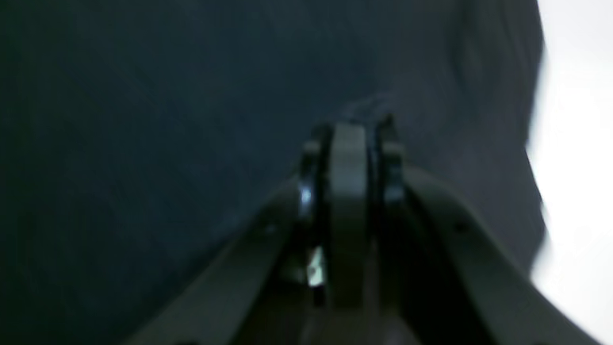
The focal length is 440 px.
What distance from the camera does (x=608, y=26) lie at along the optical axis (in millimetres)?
202

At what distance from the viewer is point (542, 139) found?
0.667 feet

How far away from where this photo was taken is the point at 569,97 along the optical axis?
0.203 metres

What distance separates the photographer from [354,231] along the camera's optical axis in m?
0.091

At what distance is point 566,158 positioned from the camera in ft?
0.656

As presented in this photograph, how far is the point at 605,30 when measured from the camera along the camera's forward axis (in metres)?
0.202

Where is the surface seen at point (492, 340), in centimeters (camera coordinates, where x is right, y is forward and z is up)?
(2.5, 5.4, -2.2)

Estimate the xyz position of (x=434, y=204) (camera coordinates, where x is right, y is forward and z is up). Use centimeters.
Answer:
(2.6, 8.5, -0.6)

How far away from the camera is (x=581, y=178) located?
0.198 meters

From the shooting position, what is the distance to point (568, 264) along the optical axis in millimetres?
195

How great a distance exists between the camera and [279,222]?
3.38 inches
